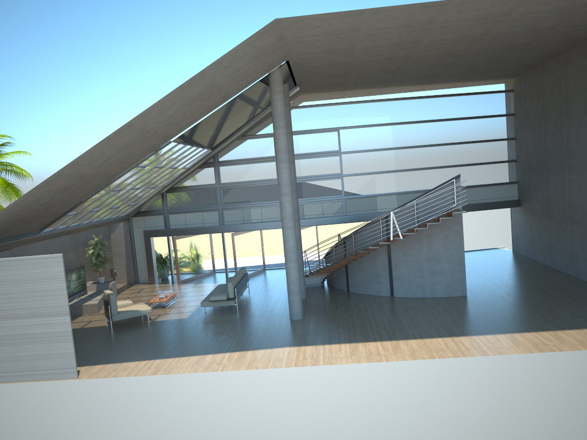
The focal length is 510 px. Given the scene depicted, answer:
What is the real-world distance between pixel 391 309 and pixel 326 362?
4.20 meters

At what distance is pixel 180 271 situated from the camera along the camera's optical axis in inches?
824

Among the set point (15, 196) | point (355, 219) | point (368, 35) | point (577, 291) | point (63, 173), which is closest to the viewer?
point (63, 173)

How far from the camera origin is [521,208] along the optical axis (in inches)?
809

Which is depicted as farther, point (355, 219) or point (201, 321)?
point (355, 219)

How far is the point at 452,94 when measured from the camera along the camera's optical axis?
66.4 feet

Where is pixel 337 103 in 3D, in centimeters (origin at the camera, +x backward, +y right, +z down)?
(-1988, 174, -456)

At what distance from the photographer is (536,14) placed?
11.4 meters

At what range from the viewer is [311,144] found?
65.8 feet

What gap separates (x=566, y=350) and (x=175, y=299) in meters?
12.2

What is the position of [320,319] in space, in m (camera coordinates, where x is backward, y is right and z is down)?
(-14.05, 0.74, 2.75)

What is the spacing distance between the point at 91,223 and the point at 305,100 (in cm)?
982

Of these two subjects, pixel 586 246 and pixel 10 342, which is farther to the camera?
pixel 586 246

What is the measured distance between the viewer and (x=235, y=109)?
15083 mm

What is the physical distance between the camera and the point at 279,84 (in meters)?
13.7

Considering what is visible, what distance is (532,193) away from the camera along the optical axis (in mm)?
19333

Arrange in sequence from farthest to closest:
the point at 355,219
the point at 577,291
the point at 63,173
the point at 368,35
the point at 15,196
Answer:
the point at 15,196 → the point at 355,219 → the point at 577,291 → the point at 368,35 → the point at 63,173

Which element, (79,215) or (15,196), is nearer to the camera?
(79,215)

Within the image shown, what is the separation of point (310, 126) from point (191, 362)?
37.3 ft

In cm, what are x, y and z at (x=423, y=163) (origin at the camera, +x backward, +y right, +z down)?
(-2037, 523, -226)

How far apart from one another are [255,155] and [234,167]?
98 cm

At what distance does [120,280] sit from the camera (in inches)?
869

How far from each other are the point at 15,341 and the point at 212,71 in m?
7.27
